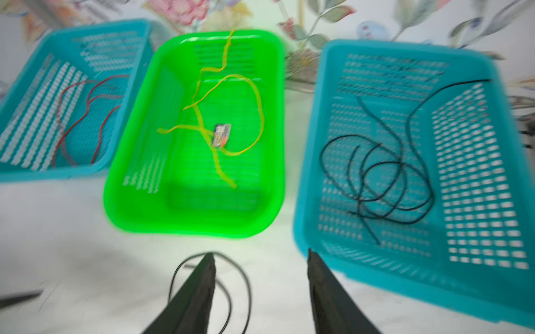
Query: Is the perforated blue basket seen at (456, 260) within a 20 inches straight-line reach from the fingertips of the gripper? Reply YES or NO.
Result: YES
Query: Would the green basket seen at (166, 190) be to the left of the fingers in this picture? Reply YES or NO.
Result: YES
Query: In this image, would the perforated blue basket seen at (456, 260) be right or left of the small paper tag?
Result: right
Query: Can you tell whether the perforated blue basket seen at (456, 260) is farther from the camera or closer to it than the small paper tag?
Result: closer
Query: With respect to the image's vertical axis, is the small paper tag displaced down or up from the green basket seen at (166, 190)?
Result: up
Query: Would the gripper fingertips undershoot the green basket seen at (166, 190) given a forward move of 20 inches? Reply YES or NO.
Result: NO
